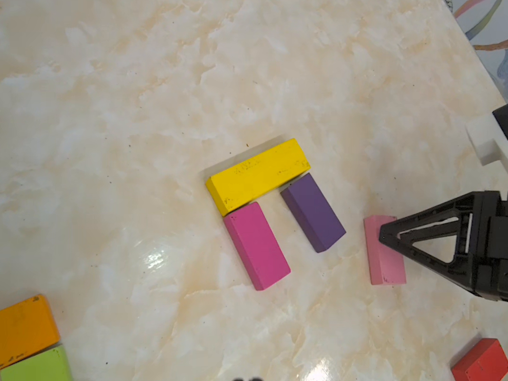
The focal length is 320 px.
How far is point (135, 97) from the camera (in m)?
0.252
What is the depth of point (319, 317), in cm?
26.4
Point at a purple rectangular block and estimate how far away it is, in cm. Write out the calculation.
Position in the image: (305, 200)
Edge pixels: (294, 182), (332, 244)
Span in the image = √((332 − 294)² + (244 − 182)²) = 73 px
Real span ≈ 5.9 cm
Depth = focal length × real span / span in the image = 320 × 5.9 / 73 = 25.9 cm
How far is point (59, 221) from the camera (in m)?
0.211
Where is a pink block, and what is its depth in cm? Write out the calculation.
Position in the image: (245, 222)
Edge pixels: (239, 255), (274, 237)
Span in the image = √((274 − 239)² + (255 − 237)²) = 39 px
Real span ≈ 3.1 cm
Depth = focal length × real span / span in the image = 320 × 3.1 / 39 = 25.4 cm
